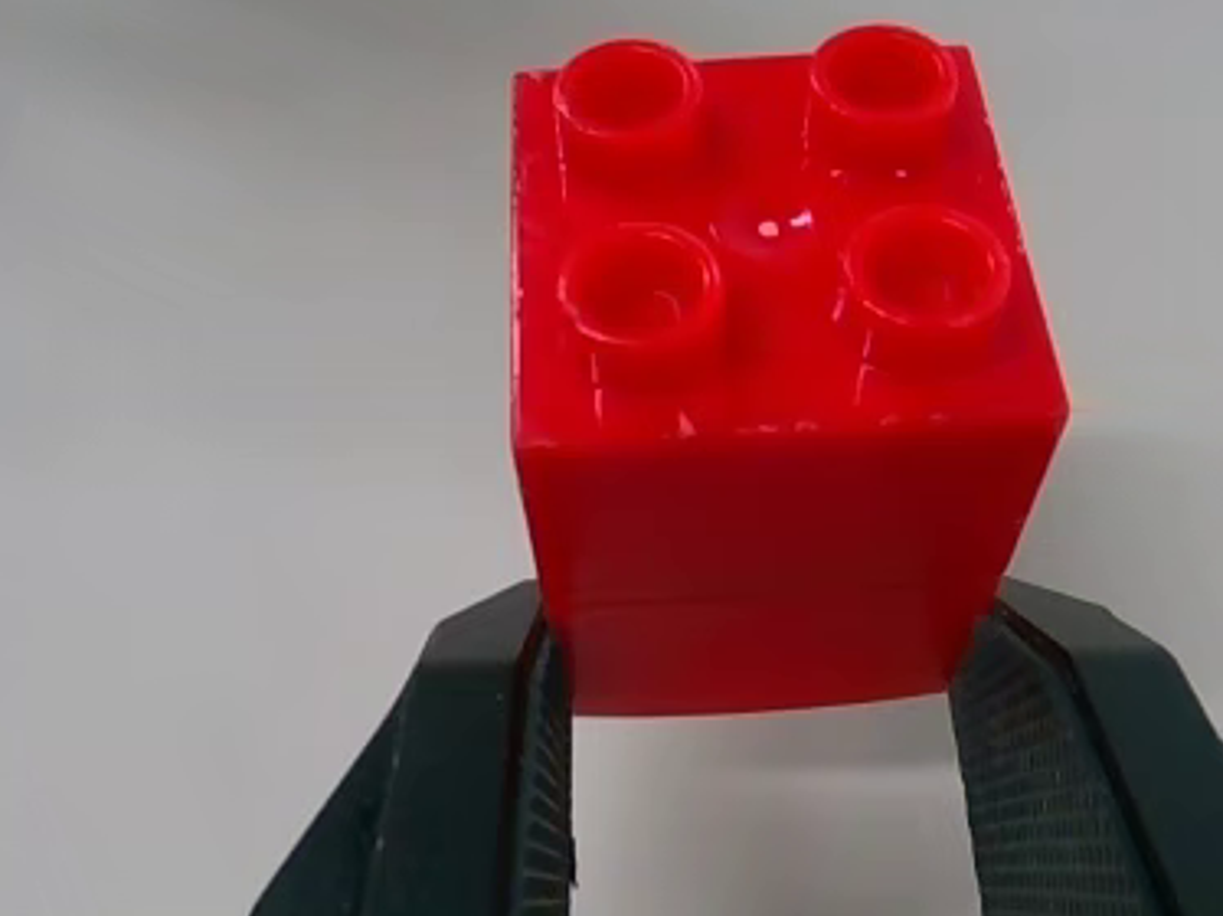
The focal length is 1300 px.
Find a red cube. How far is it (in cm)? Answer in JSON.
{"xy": [783, 368], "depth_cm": 7.8}
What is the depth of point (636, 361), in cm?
7.5
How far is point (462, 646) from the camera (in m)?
0.085
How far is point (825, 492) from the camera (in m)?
0.079
